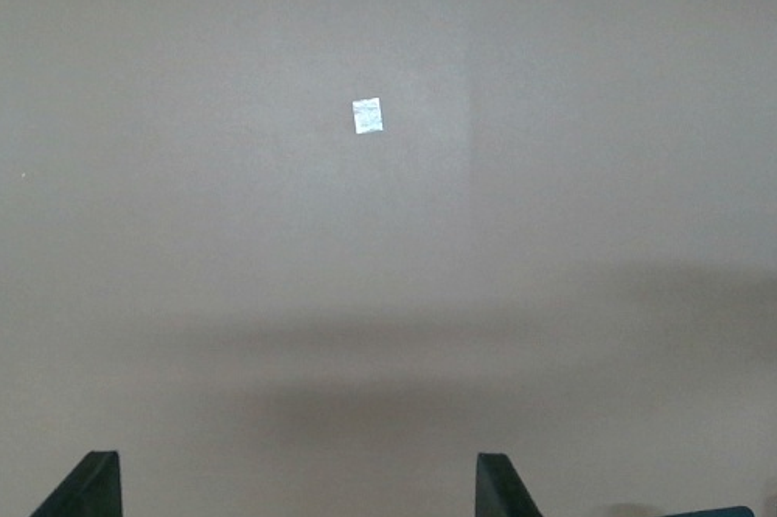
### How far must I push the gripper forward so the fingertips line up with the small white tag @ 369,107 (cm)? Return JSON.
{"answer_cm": 39.2}

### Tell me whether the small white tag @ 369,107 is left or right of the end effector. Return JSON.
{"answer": "right"}

